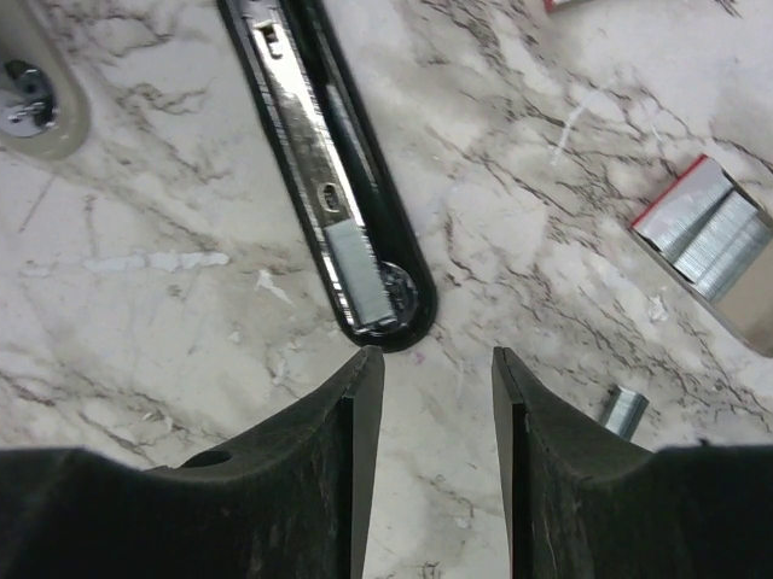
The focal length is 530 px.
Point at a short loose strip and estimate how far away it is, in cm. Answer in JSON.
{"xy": [627, 415], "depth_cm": 21.8}
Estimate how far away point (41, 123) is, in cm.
19.6
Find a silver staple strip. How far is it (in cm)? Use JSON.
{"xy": [361, 275], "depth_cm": 18.3}
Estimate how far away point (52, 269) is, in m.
0.21
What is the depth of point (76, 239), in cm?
21.3
